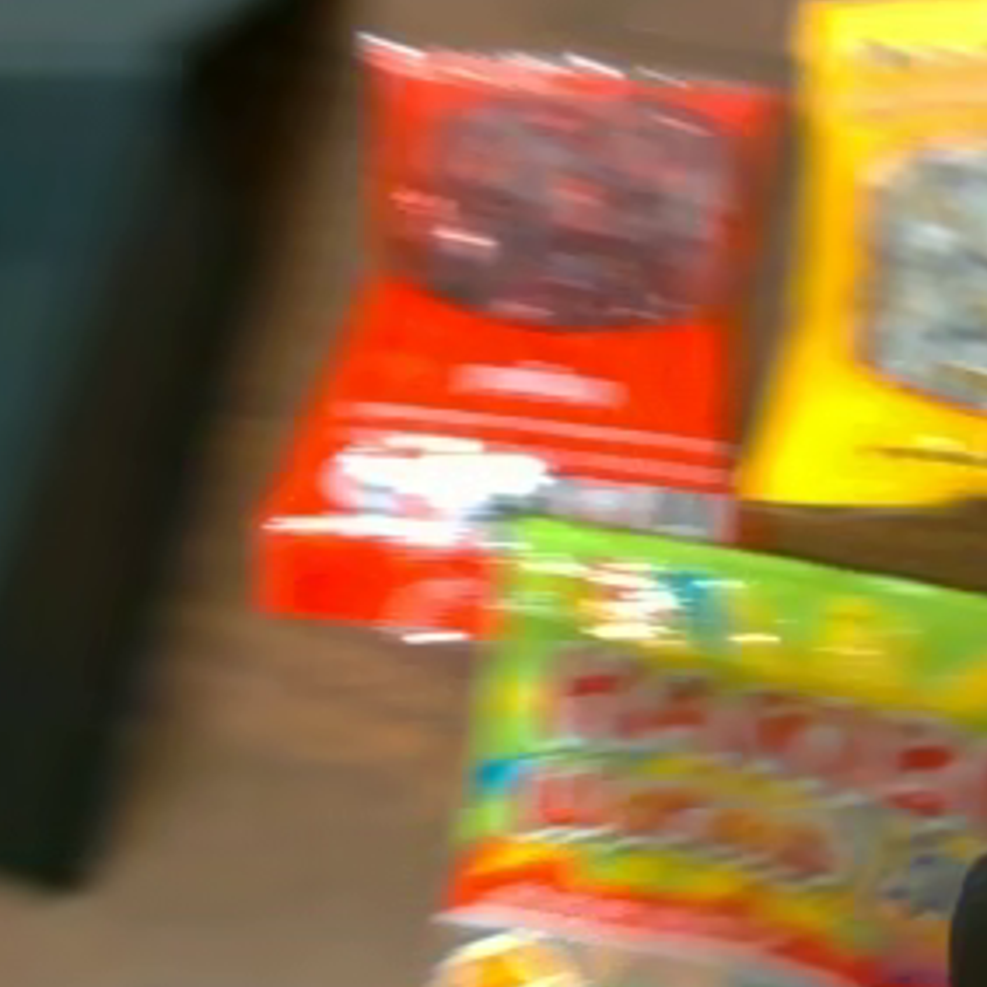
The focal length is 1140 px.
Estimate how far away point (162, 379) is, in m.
0.277
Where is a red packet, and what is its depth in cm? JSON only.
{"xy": [526, 390], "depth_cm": 26.4}
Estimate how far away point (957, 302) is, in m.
0.253
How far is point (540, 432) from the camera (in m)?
0.262
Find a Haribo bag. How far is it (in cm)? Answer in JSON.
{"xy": [775, 729], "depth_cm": 23.2}
